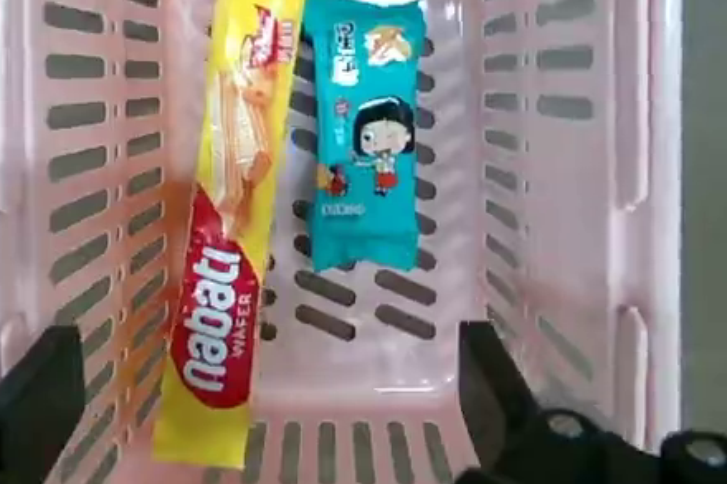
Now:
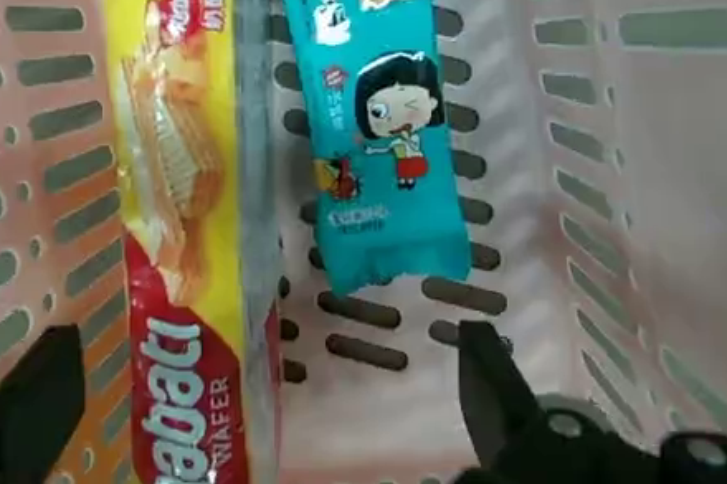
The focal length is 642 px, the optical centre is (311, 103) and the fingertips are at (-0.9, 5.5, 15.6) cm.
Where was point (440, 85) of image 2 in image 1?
[414, 124]
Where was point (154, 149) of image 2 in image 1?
[232, 132]
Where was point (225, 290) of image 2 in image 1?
[260, 235]
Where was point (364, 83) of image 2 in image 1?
[362, 115]
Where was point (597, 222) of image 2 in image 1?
[507, 233]
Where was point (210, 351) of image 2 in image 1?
[244, 274]
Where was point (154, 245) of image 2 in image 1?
[219, 196]
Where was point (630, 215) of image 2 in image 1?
[528, 227]
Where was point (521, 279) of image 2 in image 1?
[449, 281]
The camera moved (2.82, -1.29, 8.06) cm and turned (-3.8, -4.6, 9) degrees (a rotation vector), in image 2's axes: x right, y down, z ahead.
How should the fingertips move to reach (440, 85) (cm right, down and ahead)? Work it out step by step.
Match in image 1: (414, 124)
Lens distortion: small
Without the rotation = (414, 124) rotated by (3.8, 4.6, -9) degrees = (466, 61)
Disparity in x = 466 - 440 = 26 px
Pixels from centre = 466 - 311 = 155 px
Depth = (focal length · move right - pixels from centre · move ahead) / disparity = (642 · 2.82 - 155 · 8.06) / 26 = (1810.44 - 1249.3) / 26 = 561.14 / 26 = 21.6 cm
Right of the camera = (x - centre x) · depth / focal length = (440 - 311) · 21.6 / 642 = 4.3 cm
Down from the camera = (y - centre y) · depth / focal length = (85 - 103) · 21.6 / 642 = -0.6 cm
From the fingertips = (right, down, depth) - fingertips = (4.3, -0.6, 21.6) - (-0.9, 5.5, 15.6) = (5.2, -6.1, 6.0) cm
Between the fingers? no
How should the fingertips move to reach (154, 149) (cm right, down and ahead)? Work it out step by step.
Match in image 1: (232, 132)
Lens distortion: small
Without the rotation = (232, 132) rotated by (3.8, 4.6, -9) degrees = (286, 97)
Disparity in x = 286 - 154 = 132 px
Pixels from centre = 286 - 311 = -25 px
Depth = (focal length · move right - pixels from centre · move ahead) / disparity = (642 · 2.82 - (-25) · 8.06) / 132 = (1810.44 - (-201.5)) / 132 = 2011.94 / 132 = 15.2 cm
Right of the camera = (x - centre x) · depth / focal length = (154 - 311) · 15.2 / 642 = -3.7 cm
Down from the camera = (y - centre y) · depth / focal length = (149 - 103) · 15.2 / 642 = 1.1 cm
From the fingertips = (right, down, depth) - fingertips = (-3.7, 1.1, 15.2) - (-0.9, 5.5, 15.6) = (-2.8, -4.4, -0.4) cm
Between the fingers? no
